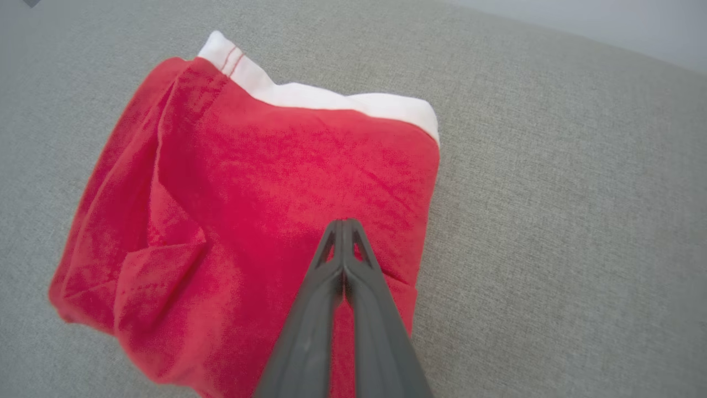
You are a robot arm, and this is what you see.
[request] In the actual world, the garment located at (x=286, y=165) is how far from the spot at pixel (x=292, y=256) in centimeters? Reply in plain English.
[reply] The 3D distance between the garment located at (x=286, y=165) and the spot at pixel (x=292, y=256) comes to 4.7 centimetres.
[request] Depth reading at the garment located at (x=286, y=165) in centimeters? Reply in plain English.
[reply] The distance between the camera and the garment located at (x=286, y=165) comes out to 14.1 centimetres.
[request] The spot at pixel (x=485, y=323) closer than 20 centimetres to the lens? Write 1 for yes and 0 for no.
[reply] 1
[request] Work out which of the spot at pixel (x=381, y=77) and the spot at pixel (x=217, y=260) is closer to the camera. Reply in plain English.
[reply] The spot at pixel (x=381, y=77) and the spot at pixel (x=217, y=260) differ in depth, and the closer of them is the spot at pixel (x=217, y=260).
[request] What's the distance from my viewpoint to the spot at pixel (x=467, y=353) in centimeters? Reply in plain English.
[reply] The distance between the camera and the spot at pixel (x=467, y=353) comes out to 13.8 centimetres.
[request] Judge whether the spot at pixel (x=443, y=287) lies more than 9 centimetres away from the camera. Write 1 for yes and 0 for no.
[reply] 1
